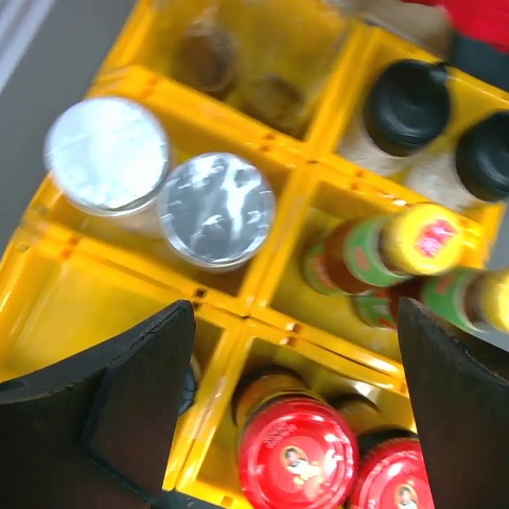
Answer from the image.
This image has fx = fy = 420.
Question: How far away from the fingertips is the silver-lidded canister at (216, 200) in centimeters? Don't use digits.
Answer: nine centimetres

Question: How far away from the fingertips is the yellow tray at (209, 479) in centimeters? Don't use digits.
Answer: nineteen centimetres

